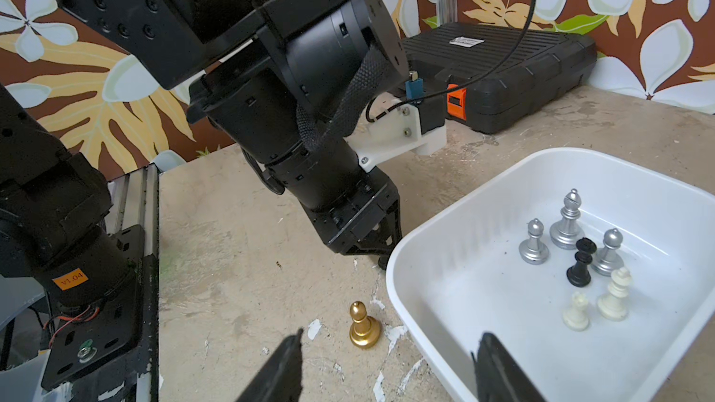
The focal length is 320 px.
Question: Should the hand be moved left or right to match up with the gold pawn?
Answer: Left

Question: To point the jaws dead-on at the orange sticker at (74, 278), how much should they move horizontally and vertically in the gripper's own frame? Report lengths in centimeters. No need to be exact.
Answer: 31 centimeters left, 14 centimeters down

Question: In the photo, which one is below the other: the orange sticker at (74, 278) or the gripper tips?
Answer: The gripper tips

